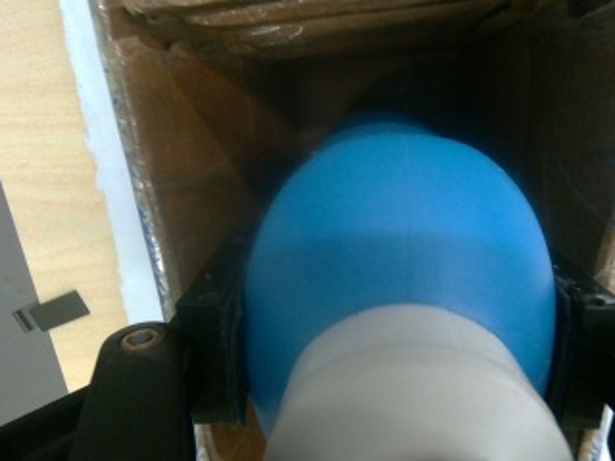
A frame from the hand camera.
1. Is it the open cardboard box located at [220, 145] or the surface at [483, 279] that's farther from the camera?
open cardboard box located at [220, 145]
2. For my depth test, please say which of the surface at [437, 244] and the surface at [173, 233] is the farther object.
surface at [173, 233]
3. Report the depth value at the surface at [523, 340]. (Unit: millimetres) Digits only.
68
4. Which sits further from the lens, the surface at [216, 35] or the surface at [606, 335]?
surface at [216, 35]
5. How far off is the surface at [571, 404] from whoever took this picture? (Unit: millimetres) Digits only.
72
